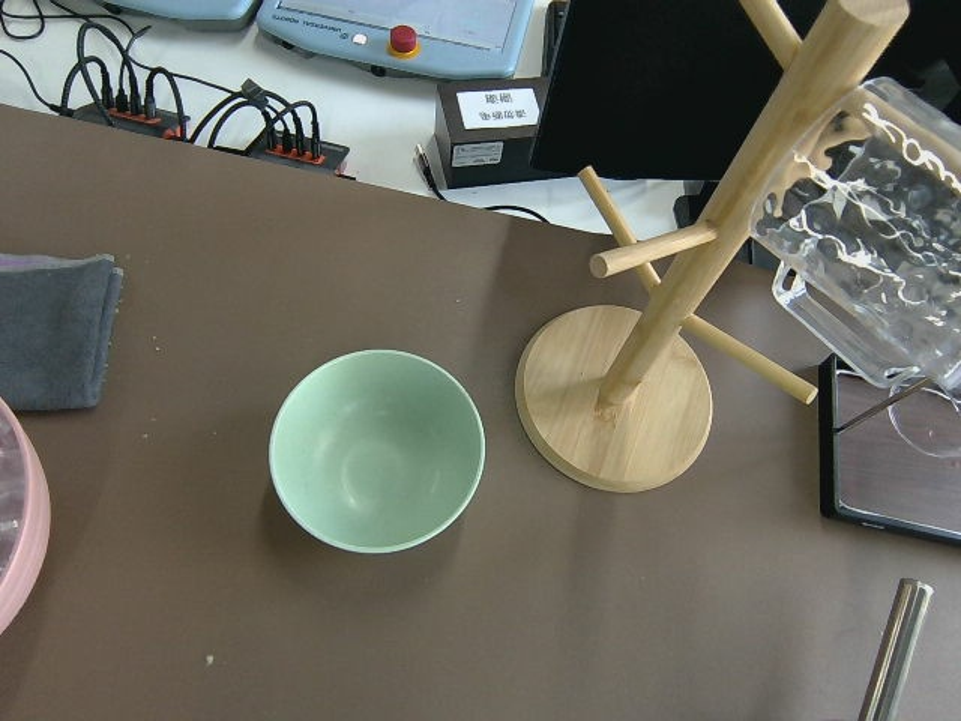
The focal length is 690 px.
the pale green bowl est. width (inches) = 5.3
